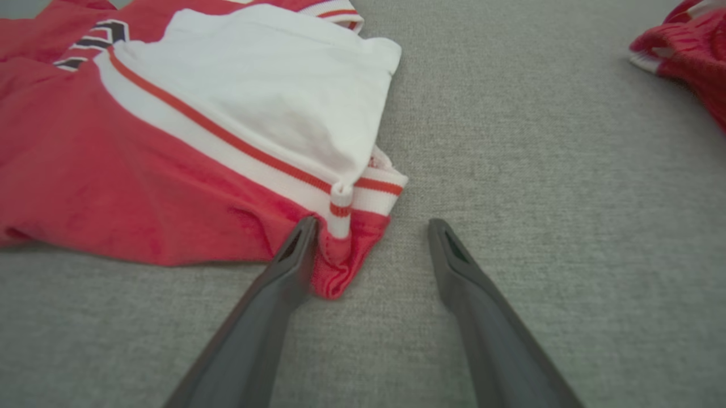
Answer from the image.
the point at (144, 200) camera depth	10.2 cm
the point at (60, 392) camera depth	7.9 cm
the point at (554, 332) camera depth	7.9 cm
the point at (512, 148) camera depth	11.6 cm
